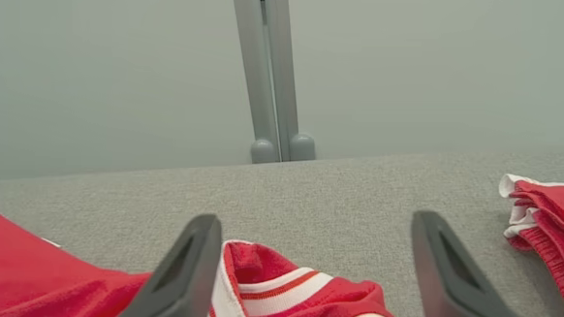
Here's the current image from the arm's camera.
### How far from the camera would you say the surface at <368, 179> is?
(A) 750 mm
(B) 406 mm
(B) 406 mm

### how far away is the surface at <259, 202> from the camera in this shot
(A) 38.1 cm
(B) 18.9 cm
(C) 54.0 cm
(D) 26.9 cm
(A) 38.1 cm

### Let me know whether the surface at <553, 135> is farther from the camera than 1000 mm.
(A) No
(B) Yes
(A) No

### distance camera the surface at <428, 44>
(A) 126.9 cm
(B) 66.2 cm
(B) 66.2 cm

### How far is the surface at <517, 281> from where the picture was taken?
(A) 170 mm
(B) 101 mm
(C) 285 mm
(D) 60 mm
(C) 285 mm

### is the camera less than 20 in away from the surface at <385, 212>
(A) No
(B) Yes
(B) Yes

